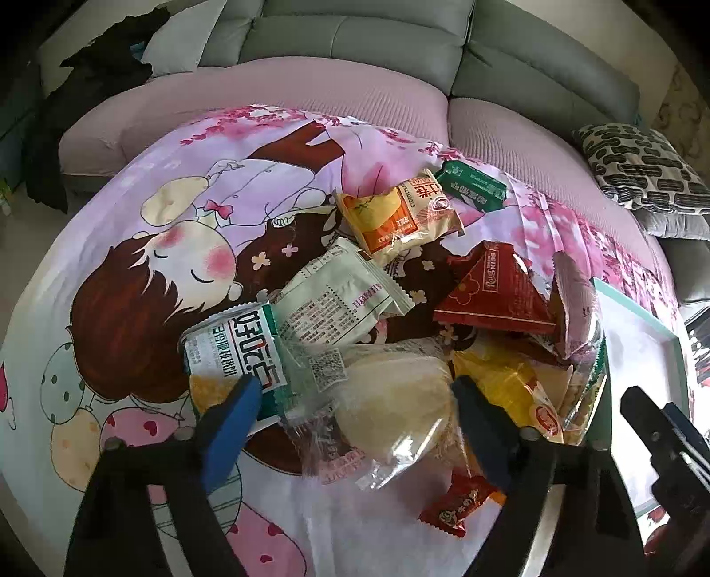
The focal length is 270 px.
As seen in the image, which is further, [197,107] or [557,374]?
[197,107]

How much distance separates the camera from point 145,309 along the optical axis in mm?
140

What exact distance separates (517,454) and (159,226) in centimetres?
25.4

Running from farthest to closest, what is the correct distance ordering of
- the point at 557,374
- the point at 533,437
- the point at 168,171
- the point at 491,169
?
the point at 491,169 → the point at 168,171 → the point at 557,374 → the point at 533,437

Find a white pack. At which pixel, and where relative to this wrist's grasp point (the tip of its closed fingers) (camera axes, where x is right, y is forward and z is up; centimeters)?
(341, 298), offset (-0.7, 1.8, 3.9)

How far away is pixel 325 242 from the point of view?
0.187 meters

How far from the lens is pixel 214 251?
0.169 meters

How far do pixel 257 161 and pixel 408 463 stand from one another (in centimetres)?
25.7

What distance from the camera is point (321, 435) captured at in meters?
0.104

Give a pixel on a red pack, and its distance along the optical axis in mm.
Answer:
(497, 293), 141 mm

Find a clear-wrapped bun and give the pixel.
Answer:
[395,408]

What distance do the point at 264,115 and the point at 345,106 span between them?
0.150 m

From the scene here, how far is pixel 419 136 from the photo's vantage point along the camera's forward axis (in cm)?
35.7

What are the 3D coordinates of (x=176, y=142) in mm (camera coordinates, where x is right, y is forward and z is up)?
(-216, 235, 199)

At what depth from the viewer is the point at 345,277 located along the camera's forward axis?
15.4 cm

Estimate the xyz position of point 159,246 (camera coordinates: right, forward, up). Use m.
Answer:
(-0.146, 0.162, 0.044)

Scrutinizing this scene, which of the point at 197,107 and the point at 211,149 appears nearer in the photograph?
the point at 211,149

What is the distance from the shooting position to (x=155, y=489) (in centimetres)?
9.4

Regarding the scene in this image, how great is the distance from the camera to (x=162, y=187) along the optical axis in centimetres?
19.0

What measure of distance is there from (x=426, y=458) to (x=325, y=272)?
0.119 m
